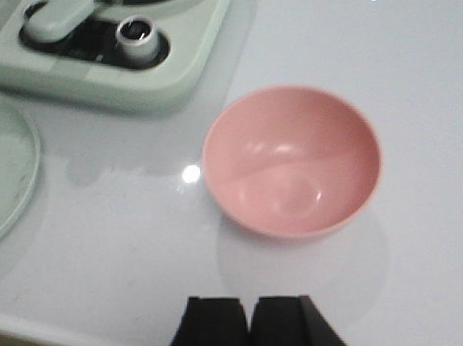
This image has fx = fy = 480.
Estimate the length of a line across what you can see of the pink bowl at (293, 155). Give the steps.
Physical size ~ 13.5 cm
Edge pixels: (203, 162), (380, 162)
Apparent size = 380 - 203 = 177 px
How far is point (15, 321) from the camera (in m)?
0.366
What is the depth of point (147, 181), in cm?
42.3
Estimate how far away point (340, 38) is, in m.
0.504
